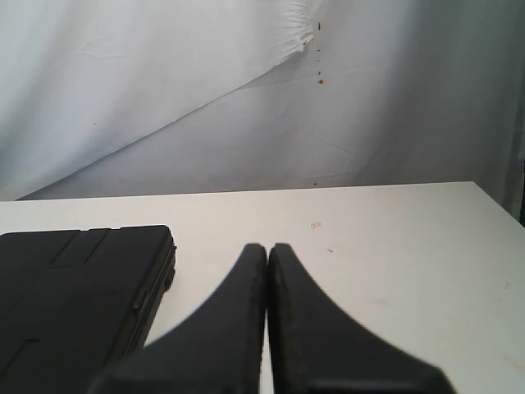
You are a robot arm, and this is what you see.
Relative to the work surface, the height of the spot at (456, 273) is 0.0 cm.
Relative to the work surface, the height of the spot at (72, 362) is 5.6 cm.
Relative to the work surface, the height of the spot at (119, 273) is 5.7 cm.
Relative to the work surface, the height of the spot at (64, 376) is 5.6 cm.
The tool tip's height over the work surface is 21.6 cm.
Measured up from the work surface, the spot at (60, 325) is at 5.7 cm.
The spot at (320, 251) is 0.0 cm above the work surface.
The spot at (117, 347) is 4.8 cm above the work surface.
